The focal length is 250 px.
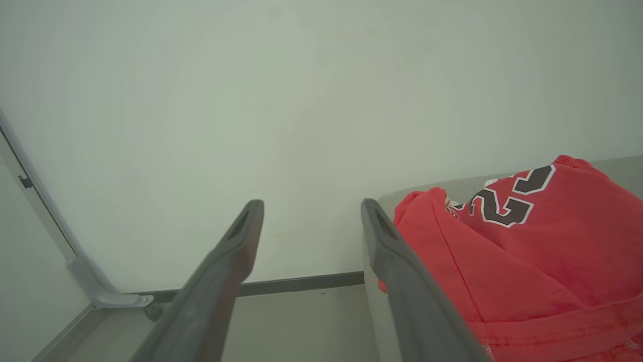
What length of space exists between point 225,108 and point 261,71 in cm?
11.8

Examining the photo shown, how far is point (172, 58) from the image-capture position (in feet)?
1.67

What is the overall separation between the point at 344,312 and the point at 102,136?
771 mm

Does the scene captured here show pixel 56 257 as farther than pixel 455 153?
Yes

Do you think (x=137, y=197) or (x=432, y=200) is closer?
(x=432, y=200)

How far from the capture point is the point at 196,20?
18.72 inches

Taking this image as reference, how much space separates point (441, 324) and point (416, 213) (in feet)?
0.80

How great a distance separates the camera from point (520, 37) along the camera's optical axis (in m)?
0.46

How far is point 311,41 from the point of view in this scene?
487 millimetres

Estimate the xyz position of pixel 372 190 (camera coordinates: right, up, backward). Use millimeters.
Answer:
(126, 26, -622)

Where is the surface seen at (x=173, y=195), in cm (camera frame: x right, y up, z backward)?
(-39.7, 1.5, -65.2)

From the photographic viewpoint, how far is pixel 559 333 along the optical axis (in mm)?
169

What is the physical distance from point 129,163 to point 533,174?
80.4 cm

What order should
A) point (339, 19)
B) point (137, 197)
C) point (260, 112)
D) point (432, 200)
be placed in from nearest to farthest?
point (432, 200), point (339, 19), point (260, 112), point (137, 197)

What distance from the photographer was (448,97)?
1.707 feet

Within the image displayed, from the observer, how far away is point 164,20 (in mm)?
477

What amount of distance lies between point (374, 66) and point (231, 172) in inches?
16.09

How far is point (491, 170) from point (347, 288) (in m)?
0.50

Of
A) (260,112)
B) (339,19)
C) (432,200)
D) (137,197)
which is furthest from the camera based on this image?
(137,197)

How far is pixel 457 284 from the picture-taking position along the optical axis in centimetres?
23.0

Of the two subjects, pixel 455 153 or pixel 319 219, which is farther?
pixel 319 219

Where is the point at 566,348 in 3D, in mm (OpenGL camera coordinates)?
(174, -105, -165)

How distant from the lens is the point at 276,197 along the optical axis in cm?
64.3
